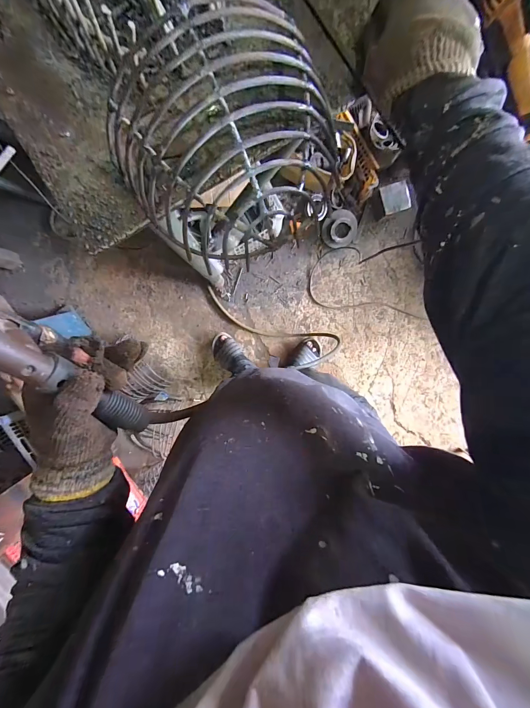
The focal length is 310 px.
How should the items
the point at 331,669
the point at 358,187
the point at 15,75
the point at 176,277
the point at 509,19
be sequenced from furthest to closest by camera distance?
the point at 176,277, the point at 358,187, the point at 15,75, the point at 509,19, the point at 331,669

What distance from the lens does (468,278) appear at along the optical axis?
0.818 feet

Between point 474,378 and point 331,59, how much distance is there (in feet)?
1.258

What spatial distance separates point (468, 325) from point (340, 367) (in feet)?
3.428

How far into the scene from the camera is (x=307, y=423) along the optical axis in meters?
0.290

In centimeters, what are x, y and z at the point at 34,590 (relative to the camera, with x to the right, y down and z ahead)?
(-20.2, 20.7, 27.0)

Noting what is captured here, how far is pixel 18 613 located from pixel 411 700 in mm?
331

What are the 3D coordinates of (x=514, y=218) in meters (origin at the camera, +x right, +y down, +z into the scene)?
(0.178, -0.096, 0.219)

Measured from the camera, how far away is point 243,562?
0.196 metres

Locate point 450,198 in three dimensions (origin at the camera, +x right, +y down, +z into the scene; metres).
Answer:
(0.158, -0.132, 0.262)

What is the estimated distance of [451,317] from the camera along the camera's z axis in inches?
10.88

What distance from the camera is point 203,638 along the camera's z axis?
16.1 cm

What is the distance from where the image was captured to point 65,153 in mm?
352

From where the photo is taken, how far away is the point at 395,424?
1312mm

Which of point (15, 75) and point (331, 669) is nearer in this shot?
point (331, 669)

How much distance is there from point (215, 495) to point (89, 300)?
1.266m

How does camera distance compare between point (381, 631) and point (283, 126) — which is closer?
point (381, 631)

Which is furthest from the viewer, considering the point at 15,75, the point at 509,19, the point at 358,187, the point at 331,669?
the point at 358,187

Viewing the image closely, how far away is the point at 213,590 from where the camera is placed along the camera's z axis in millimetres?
181

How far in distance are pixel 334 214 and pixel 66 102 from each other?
93.6 centimetres

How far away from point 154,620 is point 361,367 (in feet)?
3.985

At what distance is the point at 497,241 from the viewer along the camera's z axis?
227 millimetres

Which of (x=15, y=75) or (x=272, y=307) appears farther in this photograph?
(x=272, y=307)
